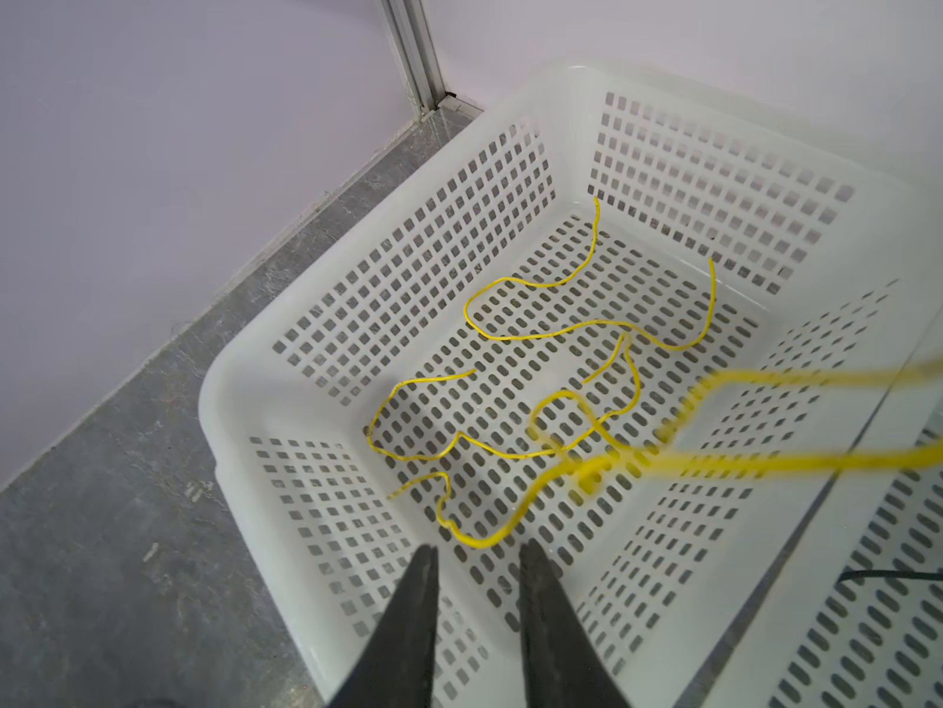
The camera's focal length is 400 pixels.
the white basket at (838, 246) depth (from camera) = 0.228 m
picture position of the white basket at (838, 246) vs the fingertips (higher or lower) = higher
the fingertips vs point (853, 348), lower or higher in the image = lower
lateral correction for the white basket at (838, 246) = right
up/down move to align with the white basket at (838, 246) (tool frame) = up by 0.030 m
